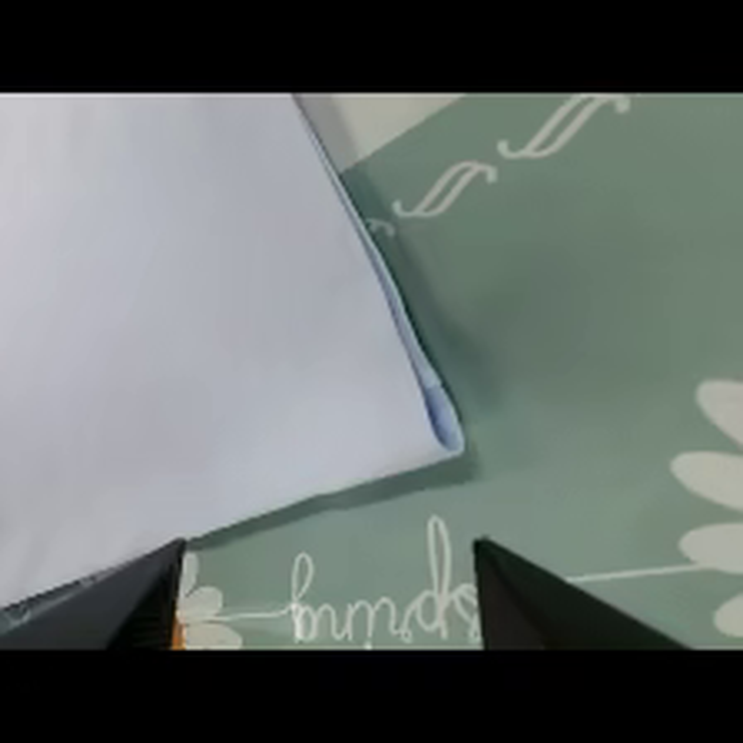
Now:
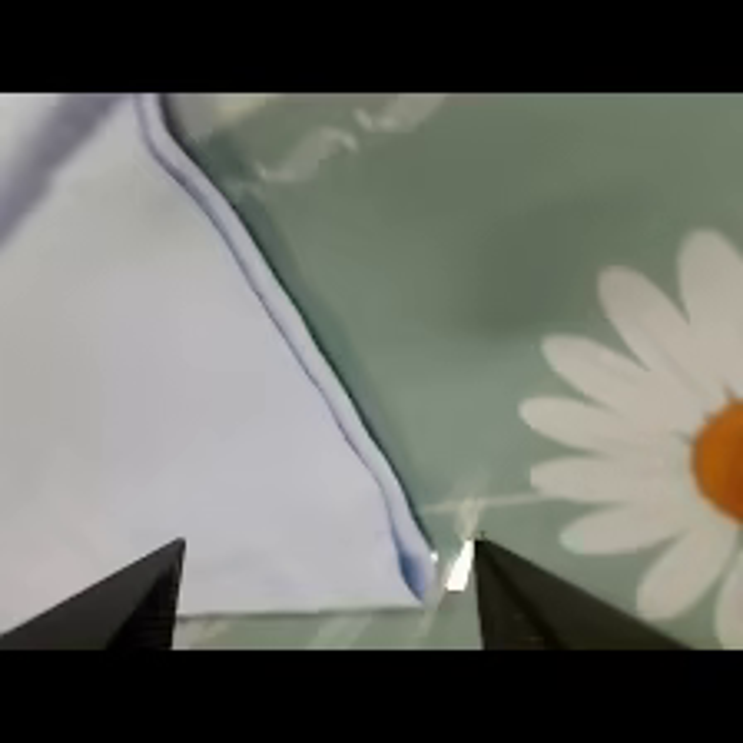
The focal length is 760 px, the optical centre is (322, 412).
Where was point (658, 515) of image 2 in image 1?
out of view
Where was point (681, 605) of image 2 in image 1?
out of view
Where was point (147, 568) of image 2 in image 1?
on the gripper
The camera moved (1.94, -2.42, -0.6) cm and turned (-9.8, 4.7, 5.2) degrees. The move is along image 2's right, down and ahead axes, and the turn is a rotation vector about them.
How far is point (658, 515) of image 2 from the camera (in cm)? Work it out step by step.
Match in image 1: out of view, so can't triangulate
Depth by eye ≈ 20.6 cm
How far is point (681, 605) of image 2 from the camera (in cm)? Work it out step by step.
Match in image 1: out of view, so can't triangulate
Depth by eye ≈ 21.6 cm
